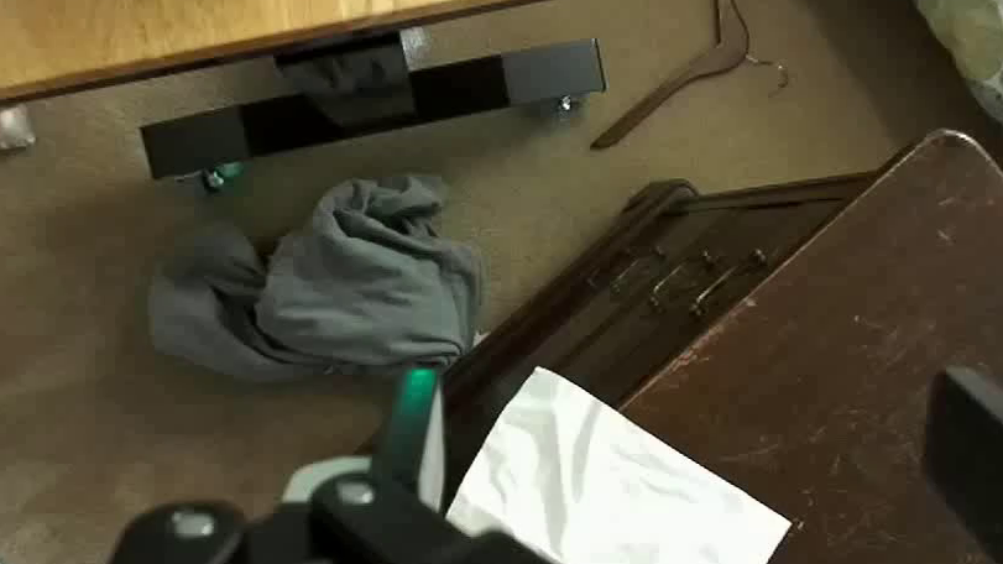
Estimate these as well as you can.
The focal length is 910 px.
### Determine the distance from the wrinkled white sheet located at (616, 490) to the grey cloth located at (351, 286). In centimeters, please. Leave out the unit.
69.7

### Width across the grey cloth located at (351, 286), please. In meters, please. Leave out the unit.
0.215

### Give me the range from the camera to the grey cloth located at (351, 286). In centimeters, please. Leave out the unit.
121.0

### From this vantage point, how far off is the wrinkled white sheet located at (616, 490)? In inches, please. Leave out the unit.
23.2

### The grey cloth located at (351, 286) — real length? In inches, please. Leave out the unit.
18.2

